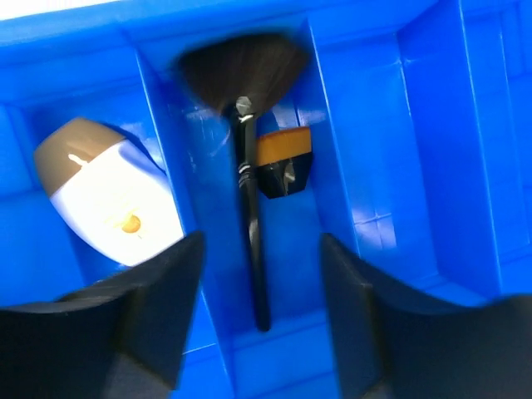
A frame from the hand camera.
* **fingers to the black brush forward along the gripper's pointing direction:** 7.6 cm
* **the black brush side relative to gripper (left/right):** left
